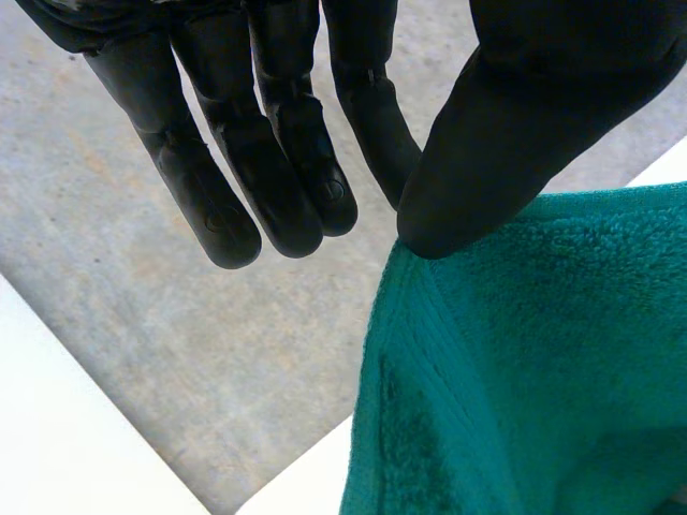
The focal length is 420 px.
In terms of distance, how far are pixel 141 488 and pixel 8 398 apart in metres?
0.220

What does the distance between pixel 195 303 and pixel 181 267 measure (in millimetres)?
63

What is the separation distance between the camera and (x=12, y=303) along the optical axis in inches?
25.20

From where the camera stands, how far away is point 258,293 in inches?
27.93

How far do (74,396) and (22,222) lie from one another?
291 millimetres

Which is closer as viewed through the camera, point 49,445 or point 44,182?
point 49,445

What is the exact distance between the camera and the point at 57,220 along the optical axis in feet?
2.203

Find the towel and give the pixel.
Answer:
(537, 365)

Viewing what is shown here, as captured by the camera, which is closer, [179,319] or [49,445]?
[49,445]

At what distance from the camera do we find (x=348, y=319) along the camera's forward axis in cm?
72.9

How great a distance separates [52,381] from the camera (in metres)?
0.595

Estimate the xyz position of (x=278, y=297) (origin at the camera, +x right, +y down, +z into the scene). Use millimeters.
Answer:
(-112, 62, 713)

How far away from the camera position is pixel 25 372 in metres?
0.566

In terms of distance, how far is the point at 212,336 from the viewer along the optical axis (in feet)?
2.305

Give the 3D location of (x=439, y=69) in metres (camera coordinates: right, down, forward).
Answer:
(0.167, -0.337, 0.736)

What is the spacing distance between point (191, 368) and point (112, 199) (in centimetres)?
30.7

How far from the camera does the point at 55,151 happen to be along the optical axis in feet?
2.194

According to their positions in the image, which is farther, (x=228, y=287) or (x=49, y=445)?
(x=228, y=287)
